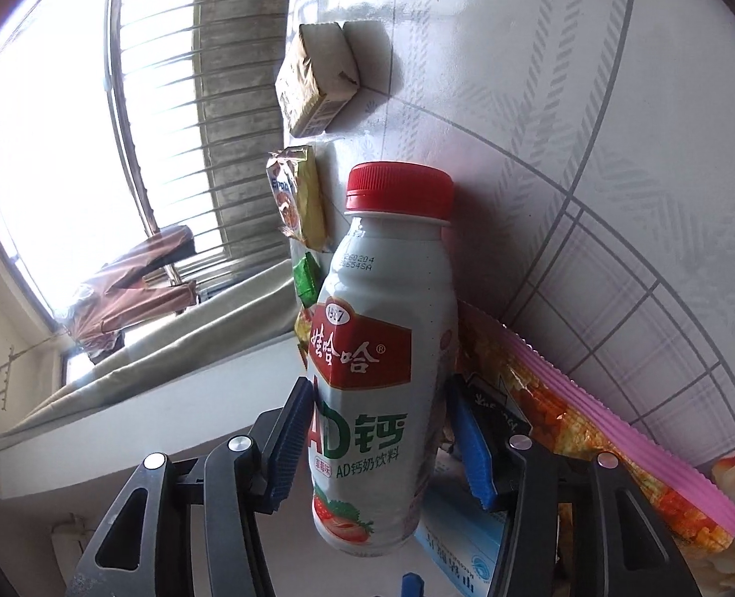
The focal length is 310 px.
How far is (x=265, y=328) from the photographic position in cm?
117.8

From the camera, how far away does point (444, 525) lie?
11.8cm

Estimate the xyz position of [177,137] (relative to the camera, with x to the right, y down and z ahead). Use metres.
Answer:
(-1.037, -0.877, 1.250)

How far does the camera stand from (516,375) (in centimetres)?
9.4

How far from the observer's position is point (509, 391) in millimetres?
98

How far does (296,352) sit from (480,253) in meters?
1.091

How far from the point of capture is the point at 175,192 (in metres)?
1.465

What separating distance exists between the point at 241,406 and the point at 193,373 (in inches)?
10.25

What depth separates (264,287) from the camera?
1.255 meters

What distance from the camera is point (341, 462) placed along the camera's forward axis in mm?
106

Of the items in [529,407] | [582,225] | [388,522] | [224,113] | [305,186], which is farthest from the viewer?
[224,113]

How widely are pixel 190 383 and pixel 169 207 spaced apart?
1137 mm

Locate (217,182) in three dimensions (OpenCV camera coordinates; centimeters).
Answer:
(-90.8, -70.3, 158.7)

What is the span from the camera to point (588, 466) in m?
0.057

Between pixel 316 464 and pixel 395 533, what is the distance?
0.055 m

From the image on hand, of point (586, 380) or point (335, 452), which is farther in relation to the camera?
point (335, 452)

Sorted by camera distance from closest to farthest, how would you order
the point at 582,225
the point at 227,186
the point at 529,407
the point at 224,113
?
the point at 582,225 < the point at 529,407 < the point at 224,113 < the point at 227,186

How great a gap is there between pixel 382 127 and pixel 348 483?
161 mm

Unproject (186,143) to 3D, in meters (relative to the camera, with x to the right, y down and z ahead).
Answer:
(-1.001, -0.861, 1.309)

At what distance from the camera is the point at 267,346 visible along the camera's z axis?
1140mm

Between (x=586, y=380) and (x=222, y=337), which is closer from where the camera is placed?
(x=586, y=380)

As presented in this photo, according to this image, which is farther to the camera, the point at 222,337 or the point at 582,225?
the point at 222,337

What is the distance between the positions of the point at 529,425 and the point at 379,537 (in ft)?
0.299
